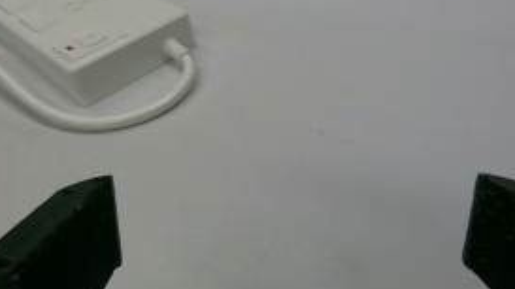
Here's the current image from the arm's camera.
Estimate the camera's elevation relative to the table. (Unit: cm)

13.7

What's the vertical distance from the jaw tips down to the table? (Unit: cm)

5.1

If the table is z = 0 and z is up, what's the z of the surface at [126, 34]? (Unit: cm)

2.5

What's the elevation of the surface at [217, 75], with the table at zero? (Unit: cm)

0.0

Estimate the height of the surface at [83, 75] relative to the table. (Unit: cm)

1.8

